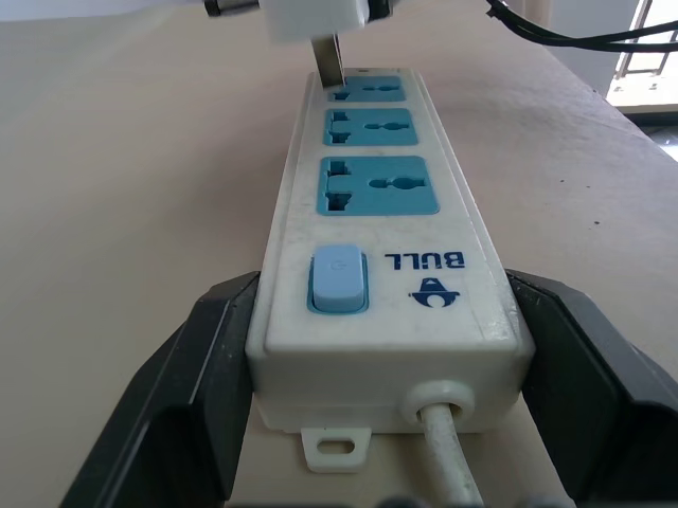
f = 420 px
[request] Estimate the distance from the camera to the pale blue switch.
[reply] It's roughly 3.4 inches from the lens.
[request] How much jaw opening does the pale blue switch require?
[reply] Something like 0.4 inches.
